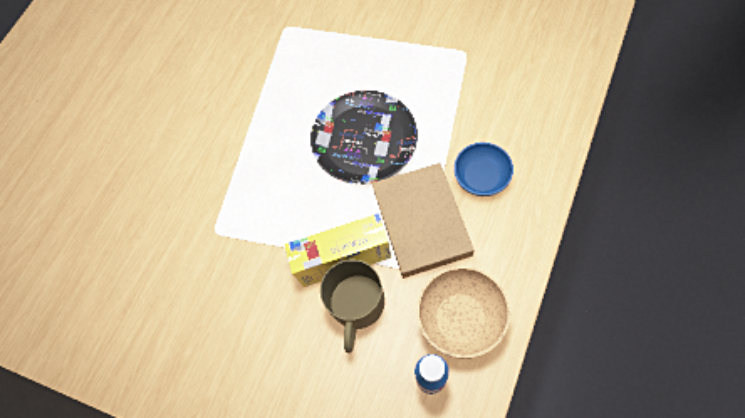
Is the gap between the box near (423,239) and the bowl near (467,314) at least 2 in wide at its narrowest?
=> no
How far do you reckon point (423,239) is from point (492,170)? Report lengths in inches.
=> 7
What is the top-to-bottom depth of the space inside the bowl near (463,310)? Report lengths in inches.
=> 2
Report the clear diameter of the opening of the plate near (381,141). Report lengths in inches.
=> 7
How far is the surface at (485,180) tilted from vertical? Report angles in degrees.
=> 88
